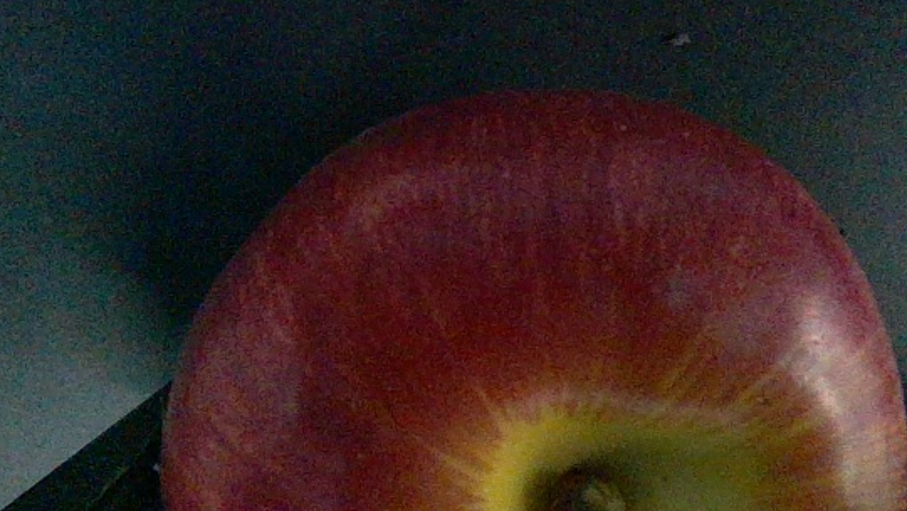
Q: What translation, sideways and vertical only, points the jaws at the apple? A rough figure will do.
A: right 0 centimetres, then up 3 centimetres
